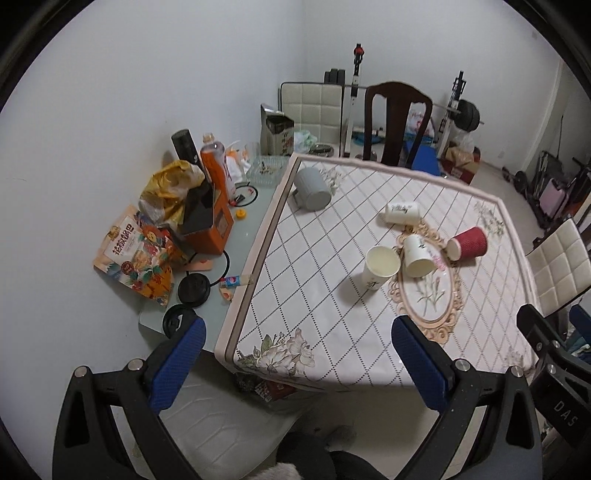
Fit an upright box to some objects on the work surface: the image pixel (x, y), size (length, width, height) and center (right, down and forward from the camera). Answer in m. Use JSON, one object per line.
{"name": "white paper cup", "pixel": [382, 263], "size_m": [0.073, 0.066, 0.089], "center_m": [0.179, 0.068, 0.465]}
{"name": "white paper cup", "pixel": [419, 261], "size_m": [0.095, 0.072, 0.070], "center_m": [0.286, 0.038, 0.492]}
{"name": "white paper cup", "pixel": [399, 213], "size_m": [0.096, 0.044, 0.066], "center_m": [0.288, -0.063, 0.570]}
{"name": "gray cup", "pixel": [312, 193], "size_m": [0.101, 0.078, 0.083], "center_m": [0.041, -0.135, 0.628]}

